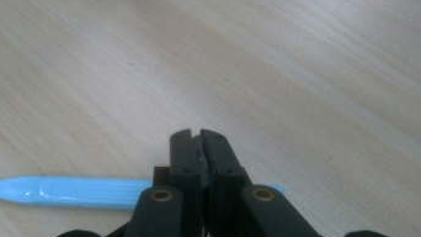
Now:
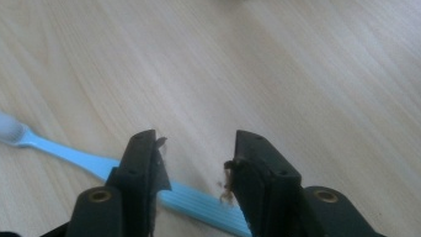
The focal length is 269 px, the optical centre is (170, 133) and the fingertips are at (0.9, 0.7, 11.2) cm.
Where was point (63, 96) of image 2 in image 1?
out of view
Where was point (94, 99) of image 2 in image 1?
out of view
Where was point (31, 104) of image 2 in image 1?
out of view
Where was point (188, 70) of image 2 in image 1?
[94, 63]
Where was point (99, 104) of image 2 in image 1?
[2, 124]
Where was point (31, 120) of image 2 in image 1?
out of view
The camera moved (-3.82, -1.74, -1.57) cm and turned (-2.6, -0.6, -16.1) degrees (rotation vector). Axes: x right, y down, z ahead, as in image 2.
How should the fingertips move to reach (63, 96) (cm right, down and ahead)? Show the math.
Match in image 1: out of view, so can't triangulate
Depth ≈ 15.1 cm
Right of the camera = (x - centre x) * depth / focal length = (63 - 170) * 15.1 / 269 = -6.0 cm
Down from the camera = (y - centre y) * depth / focal length = (96 - 133) * 15.1 / 269 = -2.1 cm
From the fingertips = (right, down, depth) - fingertips = (-6.0, -2.1, 15.1) - (0.9, 0.7, 11.2) = (-6.9, -2.8, 3.9) cm
Would the fingertips close on that exact spot? no
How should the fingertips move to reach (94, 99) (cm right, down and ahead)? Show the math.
Match in image 1: out of view, so can't triangulate
Depth ≈ 15.2 cm
Right of the camera = (x - centre x) * depth / focal length = (94 - 170) * 15.2 / 269 = -4.3 cm
Down from the camera = (y - centre y) * depth / focal length = (99 - 133) * 15.2 / 269 = -1.9 cm
From the fingertips = (right, down, depth) - fingertips = (-4.3, -1.9, 15.2) - (0.9, 0.7, 11.2) = (-5.2, -2.6, 4.0) cm
Would the fingertips close on that exact spot? no
